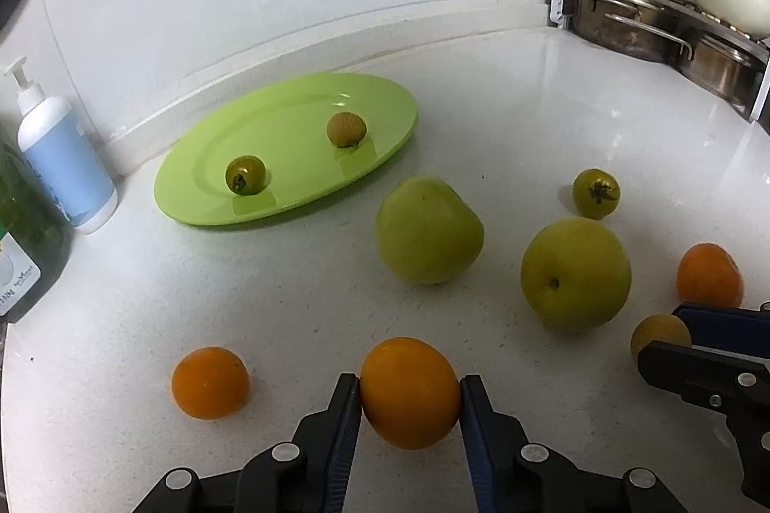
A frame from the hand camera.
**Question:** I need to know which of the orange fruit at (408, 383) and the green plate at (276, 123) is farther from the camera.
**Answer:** green plate

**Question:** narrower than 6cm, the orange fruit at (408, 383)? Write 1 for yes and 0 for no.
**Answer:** 1

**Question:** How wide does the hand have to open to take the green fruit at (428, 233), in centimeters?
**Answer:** 4.3

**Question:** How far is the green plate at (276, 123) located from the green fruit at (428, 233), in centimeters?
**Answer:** 23.2

